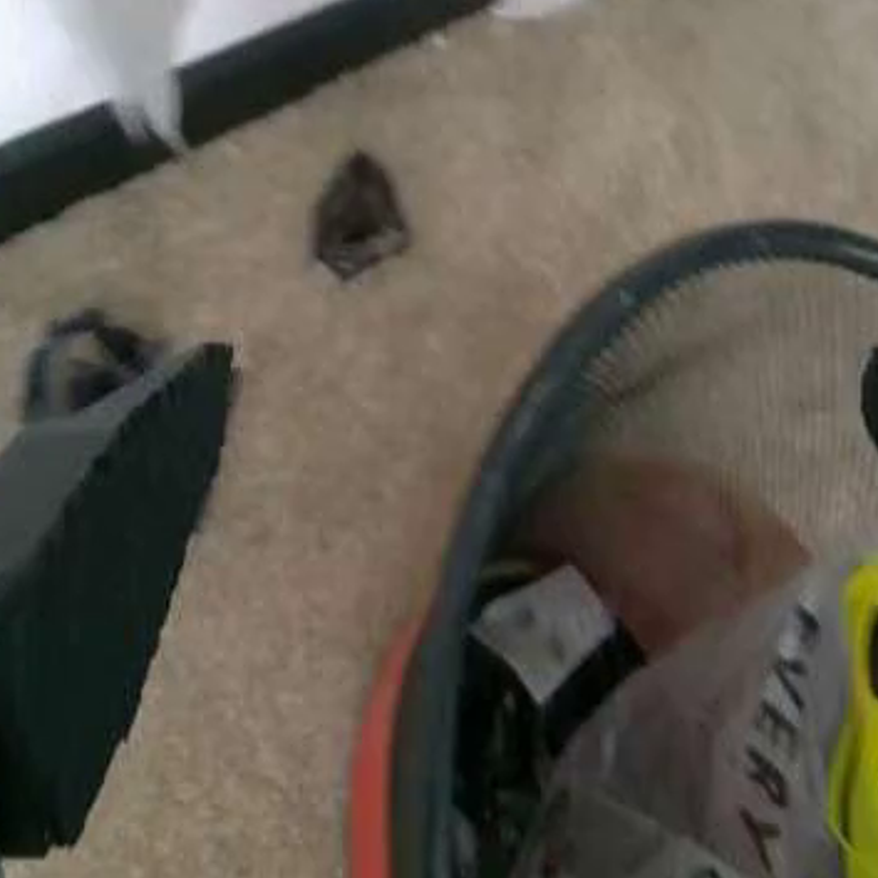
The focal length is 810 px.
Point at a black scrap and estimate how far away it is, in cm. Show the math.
Pixel: (363, 229)
Edges: (314, 236), (395, 193)
Apparent span = sqrt((395 - 314)^2 + (236 - 193)^2) = 92 px
Real span ≈ 5.3 cm
Distance from the camera = focal length * real span / apparent span = 810 * 5.3 / 92 = 46.7 cm
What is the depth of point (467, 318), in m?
0.48
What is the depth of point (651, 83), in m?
0.58
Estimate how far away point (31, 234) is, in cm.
41.0
